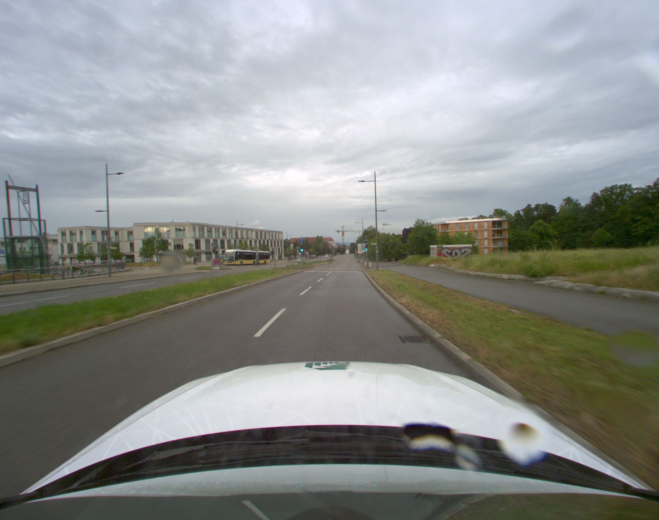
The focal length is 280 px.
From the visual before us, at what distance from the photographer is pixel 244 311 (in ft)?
25.4

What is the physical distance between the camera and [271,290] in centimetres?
1263

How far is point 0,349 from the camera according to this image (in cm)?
422

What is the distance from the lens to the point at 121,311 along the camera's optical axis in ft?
23.0

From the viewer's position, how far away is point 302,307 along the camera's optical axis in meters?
8.24

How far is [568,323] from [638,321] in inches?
46.9

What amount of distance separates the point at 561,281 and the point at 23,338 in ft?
48.4

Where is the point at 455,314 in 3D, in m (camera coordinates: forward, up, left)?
(6.40, -1.23, -2.88)

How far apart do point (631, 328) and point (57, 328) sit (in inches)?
413

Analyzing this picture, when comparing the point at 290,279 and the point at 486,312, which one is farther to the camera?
the point at 290,279

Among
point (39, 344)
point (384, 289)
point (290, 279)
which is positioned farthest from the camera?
point (290, 279)

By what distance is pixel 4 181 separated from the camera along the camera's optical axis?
3259cm

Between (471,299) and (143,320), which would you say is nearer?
(143,320)

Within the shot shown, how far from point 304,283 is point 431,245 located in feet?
108

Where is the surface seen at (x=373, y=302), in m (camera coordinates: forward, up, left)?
(9.13, -1.36, -1.42)

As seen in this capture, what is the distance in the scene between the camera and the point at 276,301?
367 inches

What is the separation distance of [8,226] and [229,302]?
142 feet

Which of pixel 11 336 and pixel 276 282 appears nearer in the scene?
pixel 11 336

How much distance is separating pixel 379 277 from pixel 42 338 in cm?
1558

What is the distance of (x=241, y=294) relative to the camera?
1124cm

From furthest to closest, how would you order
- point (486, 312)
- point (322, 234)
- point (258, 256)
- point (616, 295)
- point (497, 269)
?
1. point (322, 234)
2. point (258, 256)
3. point (497, 269)
4. point (616, 295)
5. point (486, 312)

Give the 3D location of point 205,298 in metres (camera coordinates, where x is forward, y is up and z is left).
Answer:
(10.13, -1.38, 4.55)

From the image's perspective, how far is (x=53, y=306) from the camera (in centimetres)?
715
